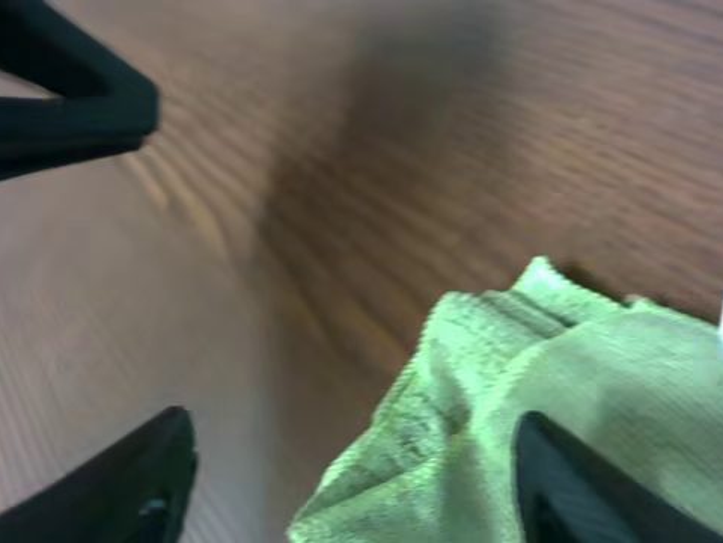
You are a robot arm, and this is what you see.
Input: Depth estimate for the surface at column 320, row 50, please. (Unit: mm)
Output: 278 mm
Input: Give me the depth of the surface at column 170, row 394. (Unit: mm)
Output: 216 mm
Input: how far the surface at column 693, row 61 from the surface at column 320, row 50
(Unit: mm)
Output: 182 mm
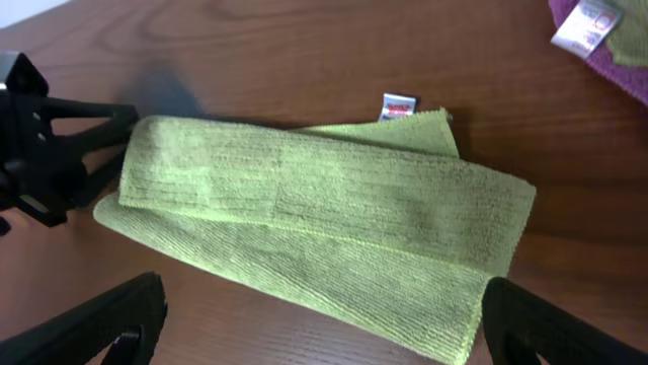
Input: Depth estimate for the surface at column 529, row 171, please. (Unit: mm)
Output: 181 mm
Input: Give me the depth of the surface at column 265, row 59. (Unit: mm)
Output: 292 mm
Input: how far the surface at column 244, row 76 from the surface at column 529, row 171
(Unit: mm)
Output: 236 mm
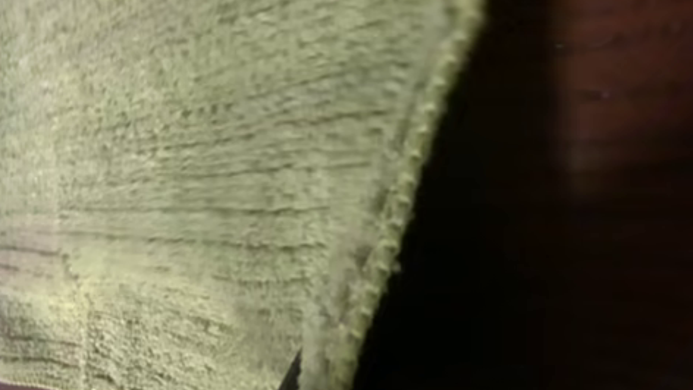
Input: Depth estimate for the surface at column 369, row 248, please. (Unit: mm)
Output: 80 mm
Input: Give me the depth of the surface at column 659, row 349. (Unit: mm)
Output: 63 mm
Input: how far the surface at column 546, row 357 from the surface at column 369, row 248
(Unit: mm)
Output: 31 mm
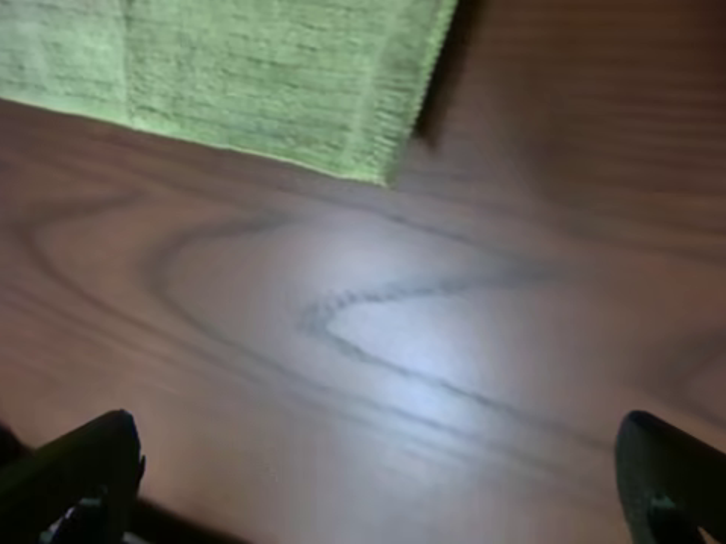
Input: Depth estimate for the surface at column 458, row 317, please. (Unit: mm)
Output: 197 mm
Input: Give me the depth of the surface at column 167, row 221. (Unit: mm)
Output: 241 mm
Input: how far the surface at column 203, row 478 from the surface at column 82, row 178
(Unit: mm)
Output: 178 mm
